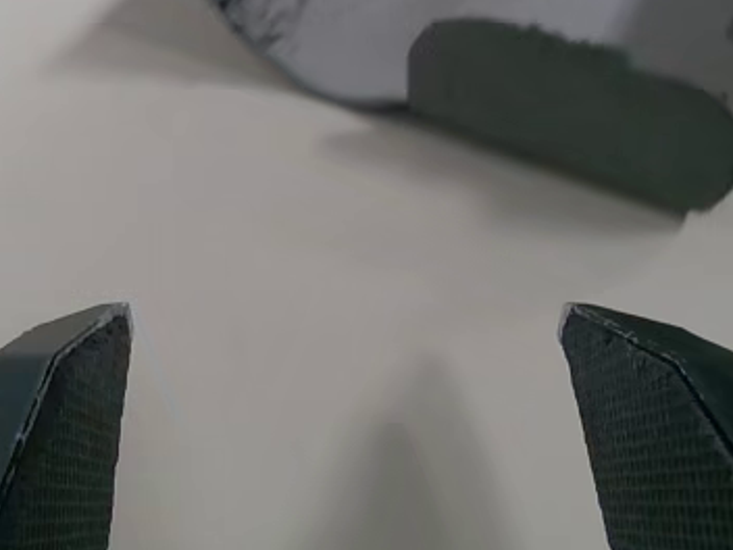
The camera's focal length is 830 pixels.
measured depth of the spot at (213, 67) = 17.0 cm.
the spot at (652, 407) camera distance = 8.4 cm.
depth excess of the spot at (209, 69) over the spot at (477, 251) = 2.7 cm.
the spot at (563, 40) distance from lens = 12.6 cm.
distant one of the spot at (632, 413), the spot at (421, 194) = The spot at (421, 194).
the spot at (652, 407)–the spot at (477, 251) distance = 6.2 cm.
